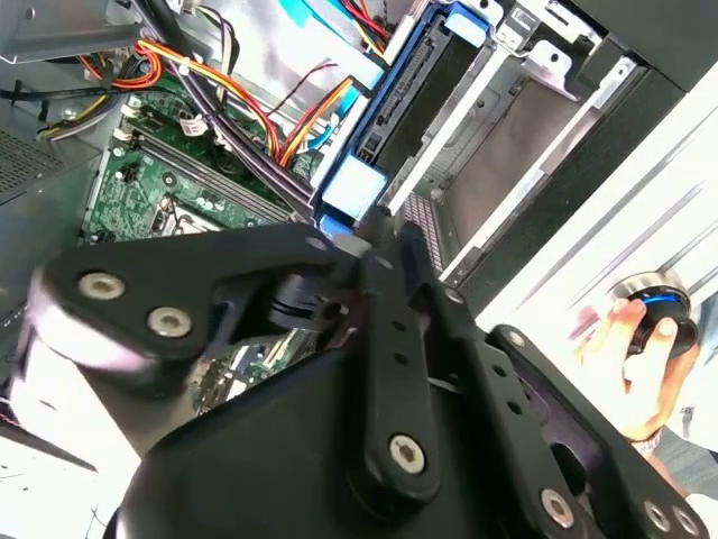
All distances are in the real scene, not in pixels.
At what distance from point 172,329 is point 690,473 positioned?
2370 millimetres

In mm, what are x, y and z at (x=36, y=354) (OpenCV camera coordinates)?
(-50, 14, 69)

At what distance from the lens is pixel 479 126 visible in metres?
0.341

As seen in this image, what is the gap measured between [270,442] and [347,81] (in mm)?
246

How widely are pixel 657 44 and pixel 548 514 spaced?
170 mm

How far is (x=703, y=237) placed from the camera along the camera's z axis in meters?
0.382

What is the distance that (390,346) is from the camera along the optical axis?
0.282 feet

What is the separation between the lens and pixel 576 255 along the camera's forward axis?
1.309ft

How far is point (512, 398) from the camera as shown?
87mm

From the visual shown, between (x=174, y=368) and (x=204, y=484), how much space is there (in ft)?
0.061

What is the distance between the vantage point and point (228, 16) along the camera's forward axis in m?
0.316

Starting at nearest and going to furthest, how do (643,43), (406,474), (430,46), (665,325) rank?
(406,474), (643,43), (430,46), (665,325)

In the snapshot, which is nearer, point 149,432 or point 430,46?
point 149,432

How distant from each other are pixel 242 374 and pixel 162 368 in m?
0.416

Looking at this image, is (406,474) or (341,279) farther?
(341,279)

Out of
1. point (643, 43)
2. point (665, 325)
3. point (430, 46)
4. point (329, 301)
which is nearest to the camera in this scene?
point (329, 301)

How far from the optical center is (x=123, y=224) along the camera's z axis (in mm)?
389

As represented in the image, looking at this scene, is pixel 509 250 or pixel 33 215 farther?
pixel 33 215

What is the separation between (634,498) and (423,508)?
0.047 m

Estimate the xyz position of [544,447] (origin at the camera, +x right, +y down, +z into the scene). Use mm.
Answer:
(33, 32, 79)

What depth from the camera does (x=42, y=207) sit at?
0.317 m

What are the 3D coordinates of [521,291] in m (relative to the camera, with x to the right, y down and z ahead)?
(0.155, 0.023, 0.421)

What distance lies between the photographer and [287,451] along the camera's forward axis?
6.5 centimetres
